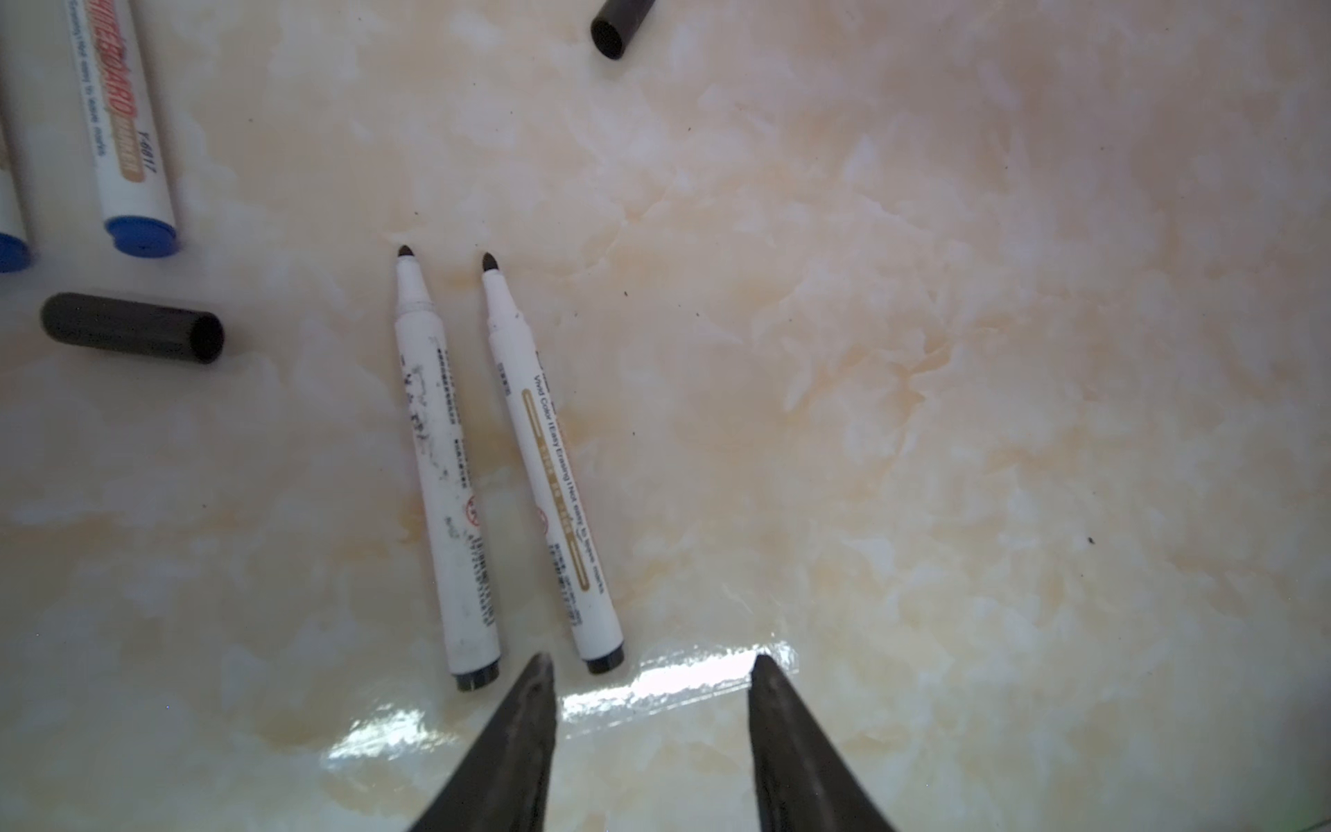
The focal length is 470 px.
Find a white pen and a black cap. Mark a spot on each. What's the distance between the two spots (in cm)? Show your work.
White pen: pixel (598, 636), depth ≈ 14.0 cm
Black cap: pixel (136, 327), depth ≈ 12.4 cm
Offset in the image plane ≈ 14.8 cm
Depth offset = 14.0 - 12.4 = 1.6 cm
Total distance = √(offset in the image plane² + depth offset²) = √(14.8² + 1.6²) = 14.9 cm
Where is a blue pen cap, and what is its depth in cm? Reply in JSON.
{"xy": [145, 238], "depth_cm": 12.9}
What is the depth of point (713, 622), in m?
0.160
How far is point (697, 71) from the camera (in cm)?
18.2
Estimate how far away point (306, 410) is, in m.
0.141
